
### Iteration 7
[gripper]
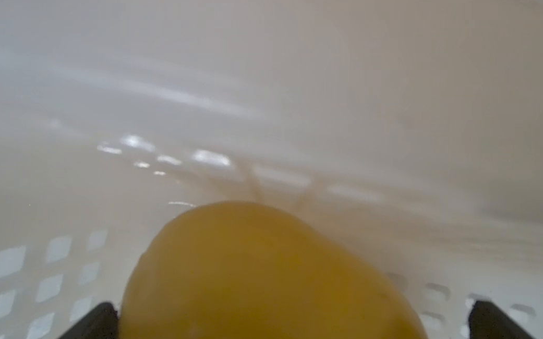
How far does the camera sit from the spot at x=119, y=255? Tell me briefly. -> Roughly 14.6 cm.
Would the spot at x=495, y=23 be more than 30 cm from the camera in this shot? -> Nope.
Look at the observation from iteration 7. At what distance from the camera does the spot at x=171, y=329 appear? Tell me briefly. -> Maybe 8.8 cm.
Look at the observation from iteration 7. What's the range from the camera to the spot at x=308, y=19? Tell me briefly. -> 13.2 cm.

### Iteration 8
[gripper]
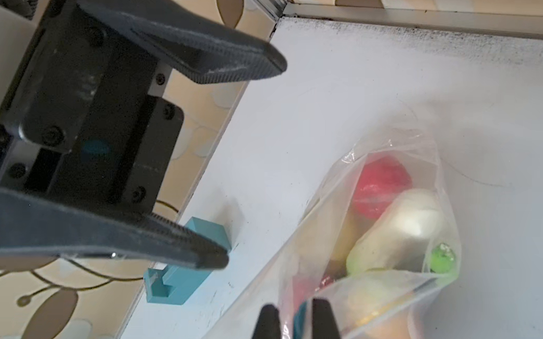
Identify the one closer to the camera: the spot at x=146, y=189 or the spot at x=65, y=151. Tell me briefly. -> The spot at x=65, y=151 is closer.
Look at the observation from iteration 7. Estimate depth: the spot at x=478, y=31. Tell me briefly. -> That's 12.8 cm.
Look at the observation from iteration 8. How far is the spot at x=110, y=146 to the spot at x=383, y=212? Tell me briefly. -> Around 21.7 cm.
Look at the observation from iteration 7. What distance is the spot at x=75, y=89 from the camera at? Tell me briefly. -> 14.1 cm, roughly.
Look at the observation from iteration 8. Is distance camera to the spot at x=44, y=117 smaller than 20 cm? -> Yep.
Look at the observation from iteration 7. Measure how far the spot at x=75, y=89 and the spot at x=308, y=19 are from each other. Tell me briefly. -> Roughly 9.6 cm in a straight line.
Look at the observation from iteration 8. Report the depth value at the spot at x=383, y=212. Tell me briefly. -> Roughly 29.6 cm from the viewpoint.
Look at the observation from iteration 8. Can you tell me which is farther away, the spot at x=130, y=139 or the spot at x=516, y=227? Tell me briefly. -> That would be the spot at x=516, y=227.
